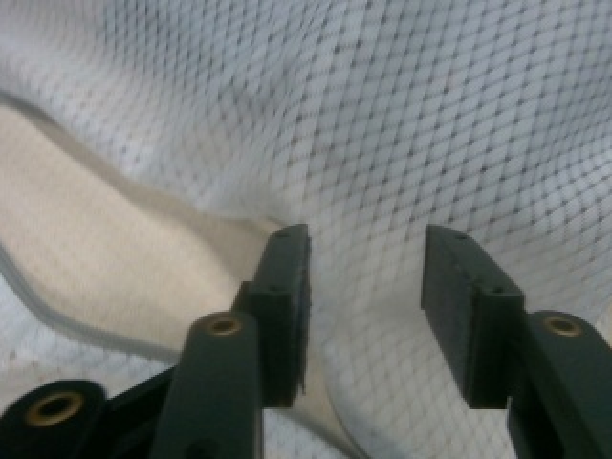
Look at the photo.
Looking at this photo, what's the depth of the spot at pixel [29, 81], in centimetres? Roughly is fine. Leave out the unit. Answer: 20
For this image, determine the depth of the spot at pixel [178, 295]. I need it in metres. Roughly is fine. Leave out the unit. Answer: 0.17
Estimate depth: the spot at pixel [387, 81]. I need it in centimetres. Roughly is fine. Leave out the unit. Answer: 13
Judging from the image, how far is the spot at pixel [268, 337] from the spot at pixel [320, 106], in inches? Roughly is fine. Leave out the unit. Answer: 3
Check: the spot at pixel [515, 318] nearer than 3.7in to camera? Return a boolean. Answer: true
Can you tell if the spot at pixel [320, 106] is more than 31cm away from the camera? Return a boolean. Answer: false
